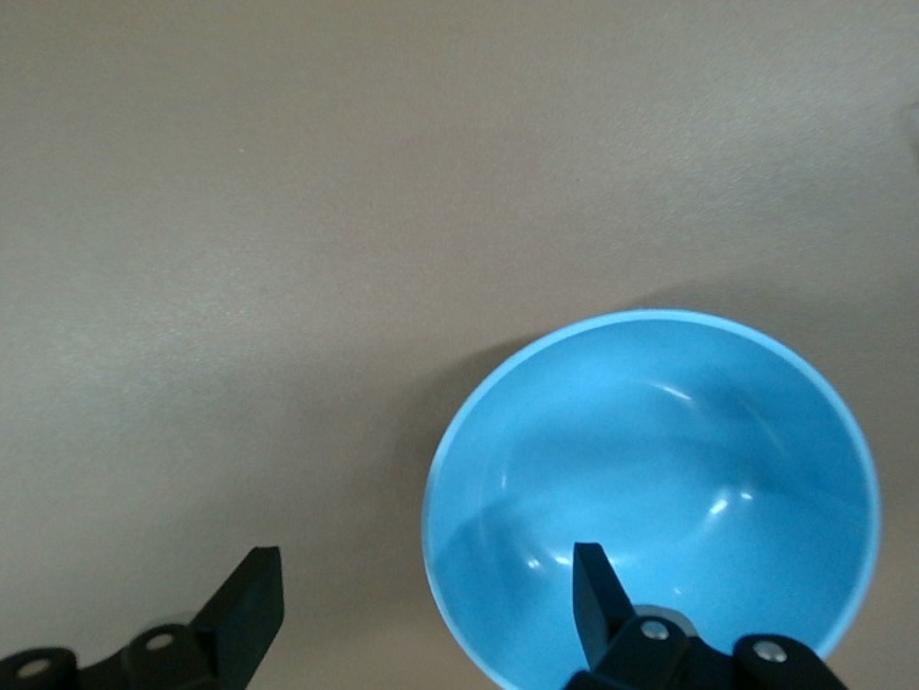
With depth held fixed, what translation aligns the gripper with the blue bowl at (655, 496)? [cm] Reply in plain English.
It needs 7.9cm to the right and 0.7cm up.
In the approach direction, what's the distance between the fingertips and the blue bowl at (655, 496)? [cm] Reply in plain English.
3.5cm more.
